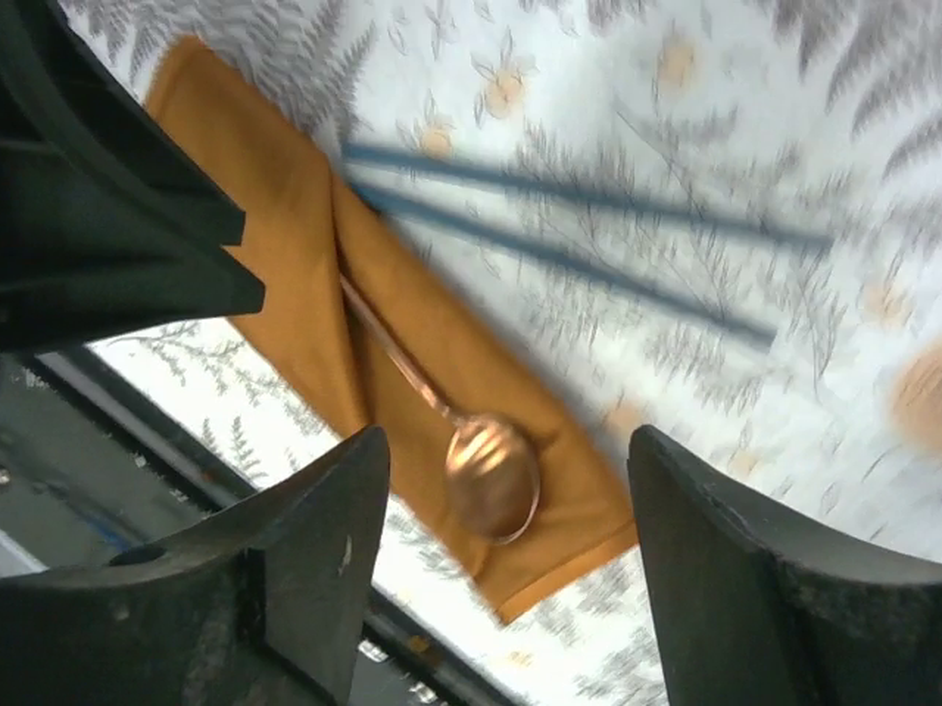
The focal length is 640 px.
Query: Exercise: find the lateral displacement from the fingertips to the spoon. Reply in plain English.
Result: I'd say 0.8 cm left.
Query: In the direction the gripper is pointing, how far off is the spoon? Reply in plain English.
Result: 5.2 cm in the pointing direction.
